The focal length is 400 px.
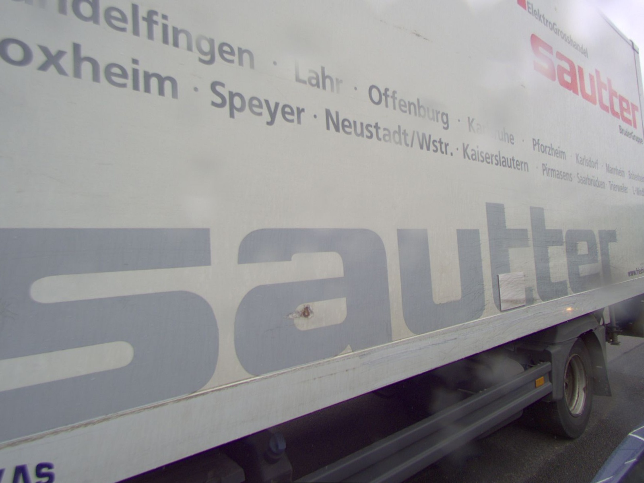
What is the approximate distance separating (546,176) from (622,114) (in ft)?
6.82

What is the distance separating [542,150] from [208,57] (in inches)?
93.6

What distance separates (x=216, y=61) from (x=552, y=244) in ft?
7.86

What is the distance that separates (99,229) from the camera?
123 centimetres

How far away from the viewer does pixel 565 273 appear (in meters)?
2.78

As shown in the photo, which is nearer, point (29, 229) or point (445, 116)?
point (29, 229)

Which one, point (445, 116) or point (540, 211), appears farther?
point (540, 211)

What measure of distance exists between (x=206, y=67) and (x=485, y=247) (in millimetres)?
1615

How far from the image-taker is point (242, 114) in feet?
4.60

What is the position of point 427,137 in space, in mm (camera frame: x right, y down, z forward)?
(455, -428, 1711)

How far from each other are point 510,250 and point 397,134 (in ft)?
3.82

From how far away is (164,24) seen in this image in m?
1.01

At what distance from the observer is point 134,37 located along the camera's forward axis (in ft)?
3.26

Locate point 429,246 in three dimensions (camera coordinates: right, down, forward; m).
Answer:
(0.57, 0.02, 2.12)

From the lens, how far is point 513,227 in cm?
243

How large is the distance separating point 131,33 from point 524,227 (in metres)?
2.32

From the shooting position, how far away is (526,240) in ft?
8.13

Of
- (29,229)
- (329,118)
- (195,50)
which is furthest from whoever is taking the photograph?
(329,118)

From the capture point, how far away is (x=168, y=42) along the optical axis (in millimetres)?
1130

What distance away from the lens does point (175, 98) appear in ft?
4.72

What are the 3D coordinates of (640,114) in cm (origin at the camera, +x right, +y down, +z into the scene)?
(343, -132, 429)

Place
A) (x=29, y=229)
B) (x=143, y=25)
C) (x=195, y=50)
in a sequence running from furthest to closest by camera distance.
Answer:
1. (x=195, y=50)
2. (x=29, y=229)
3. (x=143, y=25)

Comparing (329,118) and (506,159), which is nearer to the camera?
(329,118)
